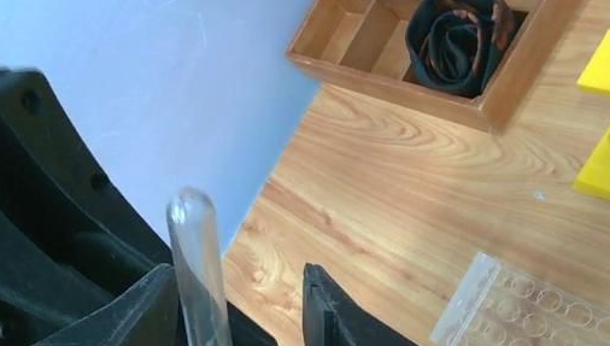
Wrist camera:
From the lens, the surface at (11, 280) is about 12.6 centimetres away.
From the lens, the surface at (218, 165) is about 62.4 centimetres away.
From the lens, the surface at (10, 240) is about 13.0 centimetres away.
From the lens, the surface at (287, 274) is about 53.7 centimetres away.
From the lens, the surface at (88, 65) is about 50.0 centimetres away.
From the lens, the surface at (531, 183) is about 42.2 centimetres away.
